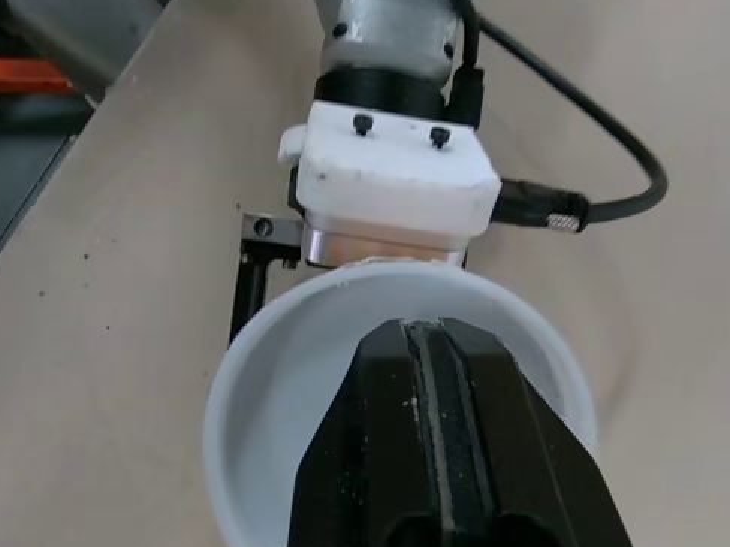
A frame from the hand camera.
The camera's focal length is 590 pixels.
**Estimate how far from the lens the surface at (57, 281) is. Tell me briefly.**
Depth: 9.0 inches.

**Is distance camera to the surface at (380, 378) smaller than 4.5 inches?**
yes

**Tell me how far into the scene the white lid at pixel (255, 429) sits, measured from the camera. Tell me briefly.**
I'd say 4.2 inches.

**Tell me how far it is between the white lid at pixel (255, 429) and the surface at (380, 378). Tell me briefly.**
~1.8 inches

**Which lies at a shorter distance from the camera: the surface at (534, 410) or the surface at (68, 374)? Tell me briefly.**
The surface at (534, 410), by the look of it.

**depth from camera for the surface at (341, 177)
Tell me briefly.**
About 5.6 inches from the camera.

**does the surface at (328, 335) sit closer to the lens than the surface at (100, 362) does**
yes

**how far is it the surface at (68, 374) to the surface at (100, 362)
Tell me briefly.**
Approximately 0.5 inches.

